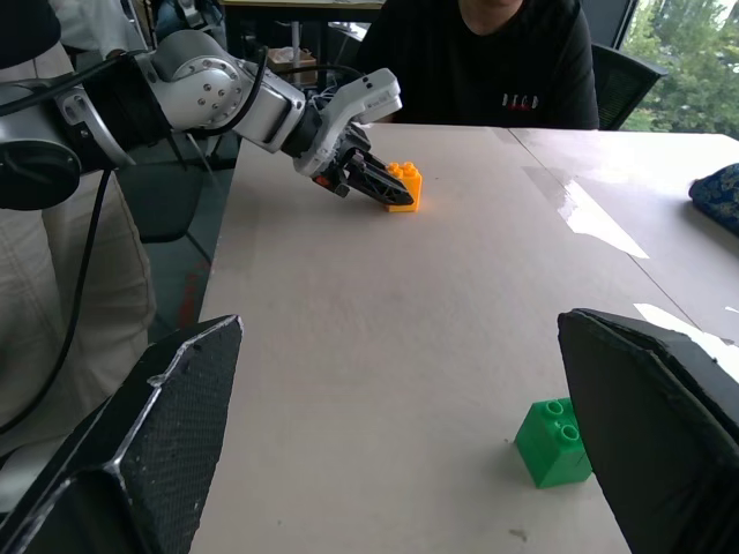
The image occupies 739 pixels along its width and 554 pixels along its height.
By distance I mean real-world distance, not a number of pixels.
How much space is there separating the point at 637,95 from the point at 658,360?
932 mm

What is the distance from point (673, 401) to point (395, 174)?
43.4 centimetres

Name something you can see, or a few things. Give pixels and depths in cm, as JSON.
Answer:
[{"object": "black shirt", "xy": [508, 69], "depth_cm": 80.6}]

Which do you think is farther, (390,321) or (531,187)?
(531,187)

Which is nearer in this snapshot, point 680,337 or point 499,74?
point 680,337

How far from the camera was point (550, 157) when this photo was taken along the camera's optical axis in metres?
0.64

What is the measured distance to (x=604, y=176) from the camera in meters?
0.60

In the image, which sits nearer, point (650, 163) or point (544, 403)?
point (544, 403)

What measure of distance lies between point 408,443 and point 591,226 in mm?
350

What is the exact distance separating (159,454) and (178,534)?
0.01 meters

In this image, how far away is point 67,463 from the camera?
0.06m

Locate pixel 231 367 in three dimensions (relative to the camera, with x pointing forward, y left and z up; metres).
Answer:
(0.096, 0.028, -0.019)

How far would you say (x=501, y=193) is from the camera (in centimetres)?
53.5

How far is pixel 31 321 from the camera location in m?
0.48

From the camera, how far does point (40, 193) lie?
12.14 inches

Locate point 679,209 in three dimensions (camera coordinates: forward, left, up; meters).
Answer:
(0.541, -0.379, 0.081)

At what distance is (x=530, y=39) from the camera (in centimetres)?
78.2

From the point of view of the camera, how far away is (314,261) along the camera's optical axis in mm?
395
